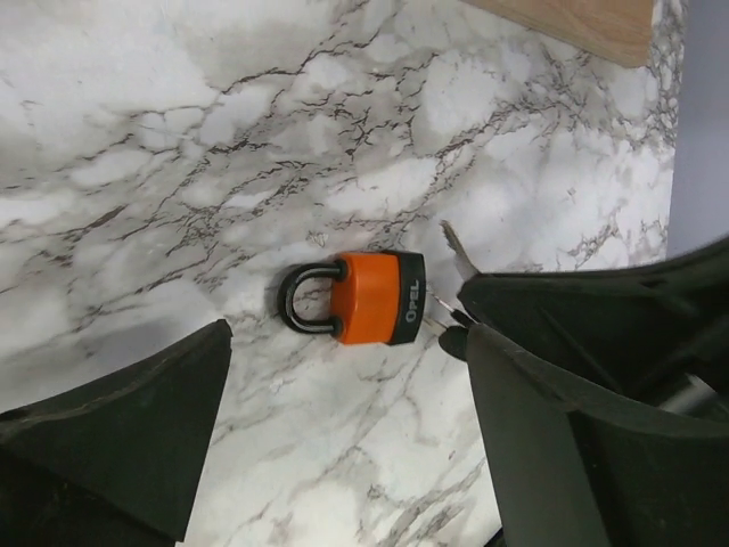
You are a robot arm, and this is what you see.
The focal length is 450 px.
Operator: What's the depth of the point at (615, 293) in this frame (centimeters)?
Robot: Approximately 18 centimeters.
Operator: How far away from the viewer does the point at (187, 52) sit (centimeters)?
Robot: About 15 centimeters from the camera.
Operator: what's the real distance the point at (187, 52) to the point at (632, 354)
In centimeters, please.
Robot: About 20 centimeters, straight-line.
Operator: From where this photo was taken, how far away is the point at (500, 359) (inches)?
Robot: 5 inches from the camera.
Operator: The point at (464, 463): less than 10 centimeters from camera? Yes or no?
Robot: no
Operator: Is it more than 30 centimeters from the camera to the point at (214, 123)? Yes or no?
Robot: no
